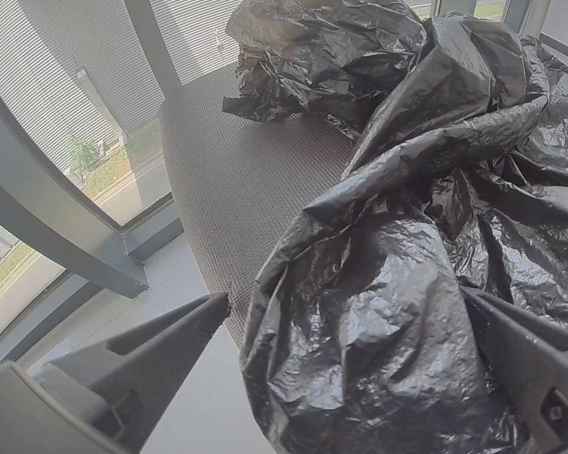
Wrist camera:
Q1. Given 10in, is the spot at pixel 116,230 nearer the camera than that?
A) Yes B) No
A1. B

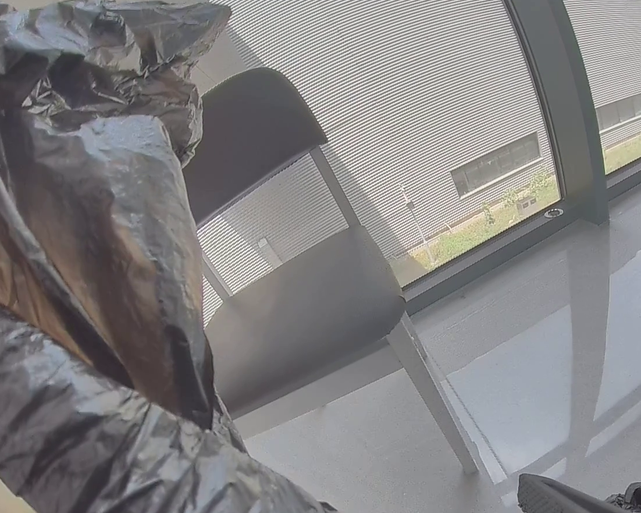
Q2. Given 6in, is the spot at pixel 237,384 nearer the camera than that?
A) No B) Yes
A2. A

